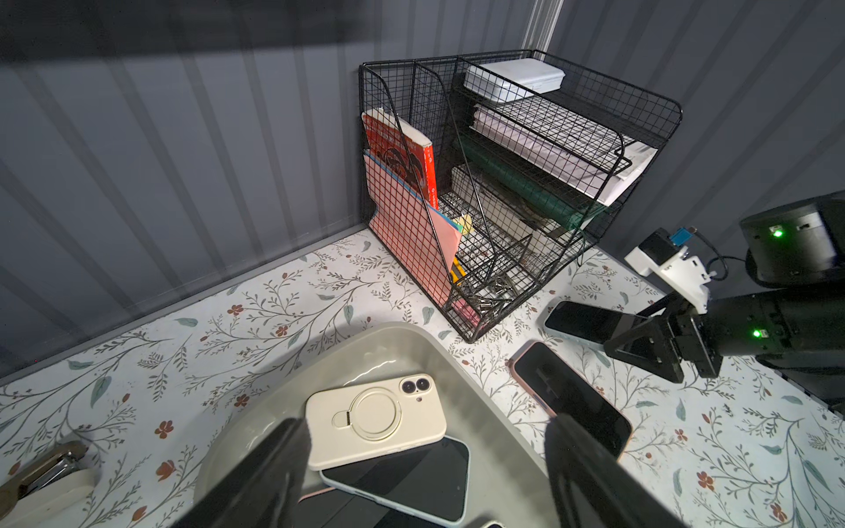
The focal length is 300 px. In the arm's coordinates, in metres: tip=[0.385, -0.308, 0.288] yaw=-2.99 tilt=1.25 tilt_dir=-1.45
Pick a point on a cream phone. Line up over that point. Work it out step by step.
Cream phone: pixel (374, 418)
Going straight down, the gripper lands: below the image
Gap right in the image ≈ -0.031 m
Gap up in the image ≈ 0.087 m
Image right, in the arm's axes = (cos(yaw), sin(yaw)) = (cos(-2.99), sin(-2.99)) = (-0.989, -0.151)
Image up, in the arm's axes = (-sin(yaw), cos(yaw)) = (0.151, -0.989)
Move = gap right × image right + gap up × image up = -0.031 × (-0.989, -0.151) + 0.087 × (0.151, -0.989) = (0.044, -0.081) m
New position = tip + move = (0.385, -0.308) + (0.044, -0.081) = (0.429, -0.389) m
Distance to move = √(0.044² + (-0.081)²) = 0.092 m
Already lined up (within 0.02 m)? 0.092 ≥ 0.02, so no
